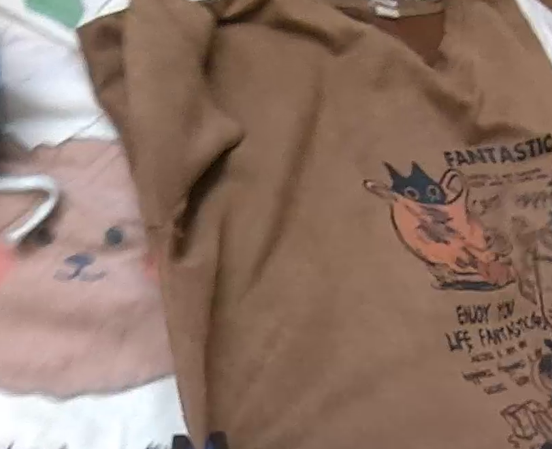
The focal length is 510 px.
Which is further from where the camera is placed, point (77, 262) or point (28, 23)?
point (28, 23)

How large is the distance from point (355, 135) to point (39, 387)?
0.265 metres

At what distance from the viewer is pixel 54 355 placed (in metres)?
0.231

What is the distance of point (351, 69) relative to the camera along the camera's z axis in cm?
37.4

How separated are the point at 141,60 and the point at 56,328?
0.164 metres

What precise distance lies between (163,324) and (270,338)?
0.058m

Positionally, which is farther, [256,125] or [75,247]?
[256,125]

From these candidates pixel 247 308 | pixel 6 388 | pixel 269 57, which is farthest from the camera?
pixel 269 57

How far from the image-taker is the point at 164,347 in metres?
0.249

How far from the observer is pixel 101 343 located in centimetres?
24.1

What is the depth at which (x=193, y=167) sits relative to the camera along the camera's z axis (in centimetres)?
27.7

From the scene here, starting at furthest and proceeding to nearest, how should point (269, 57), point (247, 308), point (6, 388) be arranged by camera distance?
1. point (269, 57)
2. point (247, 308)
3. point (6, 388)

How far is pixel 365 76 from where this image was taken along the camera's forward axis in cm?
37.5

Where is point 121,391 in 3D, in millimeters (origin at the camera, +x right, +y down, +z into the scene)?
(-77, 83, 233)

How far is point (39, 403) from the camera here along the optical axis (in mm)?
218

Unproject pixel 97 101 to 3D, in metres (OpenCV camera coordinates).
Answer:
(-0.112, -0.084, 0.305)

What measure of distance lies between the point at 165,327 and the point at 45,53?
0.697 ft

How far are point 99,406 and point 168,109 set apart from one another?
16.8 cm

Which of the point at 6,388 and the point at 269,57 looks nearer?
the point at 6,388

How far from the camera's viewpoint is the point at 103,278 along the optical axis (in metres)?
0.258

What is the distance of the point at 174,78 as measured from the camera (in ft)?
0.950

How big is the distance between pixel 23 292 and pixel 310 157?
20.1 centimetres

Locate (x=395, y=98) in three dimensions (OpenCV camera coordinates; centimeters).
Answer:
(9.5, -10.1, 37.7)
